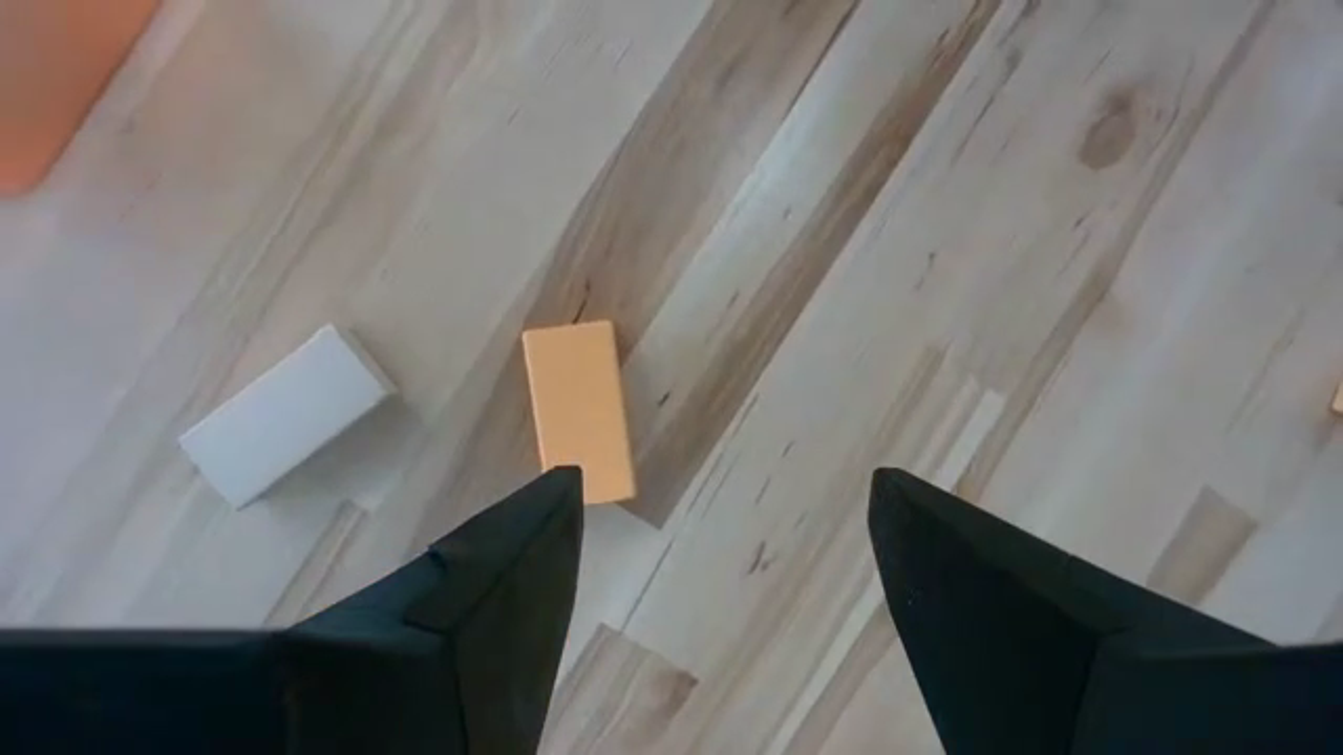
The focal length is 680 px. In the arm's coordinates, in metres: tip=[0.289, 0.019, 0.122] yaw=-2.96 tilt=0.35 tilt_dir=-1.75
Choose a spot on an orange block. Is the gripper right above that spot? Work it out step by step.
Orange block: pixel (578, 412)
Going straight down, the gripper lands at: (659, 429)
Offset right in the image ≈ -0.028 m
Offset up in the image ≈ 0.007 m
Image right, in the arm's axes = (cos(yaw), sin(yaw)) = (cos(-2.96), sin(-2.96)) = (-0.984, -0.181)
Image up, in the arm's axes = (-sin(yaw), cos(yaw)) = (0.181, -0.984)
Move = offset right × image right + offset up × image up = -0.028 × (-0.984, -0.181) + 0.007 × (0.181, -0.984) = (0.029, -0.002) m
Goal = tip + move = (0.289, 0.019) + (0.029, -0.002) = (0.318, 0.017) m
Distance to move = √(0.029² + (-0.002)²) = 0.029 m
Lined up (within 0.02 m)? 0.029 ≥ 0.02, so no
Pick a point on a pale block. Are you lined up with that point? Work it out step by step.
Pale block: pixel (286, 412)
Going straight down, the gripper lands at: (659, 429)
Offset right in the image ≈ -0.122 m
Offset up in the image ≈ 0.008 m
Image right, in the arm's axes = (cos(yaw), sin(yaw)) = (cos(-2.96), sin(-2.96)) = (-0.984, -0.181)
Image up, in the arm's axes = (-sin(yaw), cos(yaw)) = (0.181, -0.984)
Move = offset right × image right + offset up × image up = -0.122 × (-0.984, -0.181) + 0.008 × (0.181, -0.984) = (0.121, 0.014) m
Goal = tip + move = (0.289, 0.019) + (0.121, 0.014) = (0.410, 0.033) m
Distance to move = √(0.121² + 0.014²) = 0.122 m
Lined up (within 0.02 m)? 0.122 ≥ 0.02, so no
